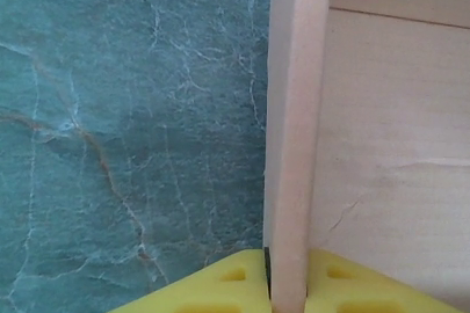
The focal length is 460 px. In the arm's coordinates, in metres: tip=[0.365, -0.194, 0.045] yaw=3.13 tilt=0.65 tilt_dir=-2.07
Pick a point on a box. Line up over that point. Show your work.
Box: pixel (462, 62)
Going straight down, the gripper lands at: (248, 247)
Gap right in the picture ≈ 0.065 m
Gap up in the picture ≈ 0.052 m
Picture right, in the arm's axes = (cos(yaw), sin(yaw)) = (cos(3.13), sin(3.13)) = (-1.000, 0.012)
Picture up, in the arm's axes = (-sin(yaw), cos(yaw)) = (-0.012, -1.000)
Move = gap right × picture right + gap up × picture up = 0.065 × (-1.000, 0.012) + 0.052 × (-0.012, -1.000) = (-0.066, -0.051) m
Goal = tip + move = (0.365, -0.194) + (-0.066, -0.051) = (0.299, -0.245) m
Distance to move = √((-0.066)² + (-0.051)²) = 0.083 m
Lined up to begin with (within 0.02 m)? 0.083 ≥ 0.02, so no
